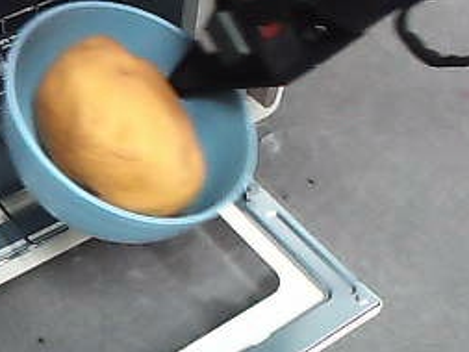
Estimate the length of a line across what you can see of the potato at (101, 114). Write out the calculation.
Actual span ≈ 9.0 cm
Edge pixels: (45, 77), (203, 182)
Span in the image = √((203 − 45)² + (182 − 77)²) = 190 px
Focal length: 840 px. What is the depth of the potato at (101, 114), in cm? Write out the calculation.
Distance = focal length × actual span / span in the image = 840 × 9.0 / 190 = 39.8 cm
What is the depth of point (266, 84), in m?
0.388
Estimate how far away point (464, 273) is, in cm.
53.0
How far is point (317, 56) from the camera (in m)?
0.375
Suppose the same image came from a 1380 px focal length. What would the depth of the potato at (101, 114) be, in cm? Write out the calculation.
Distance = focal length × actual span / span in the image = 1380 × 9.0 / 190 = 65.4 cm
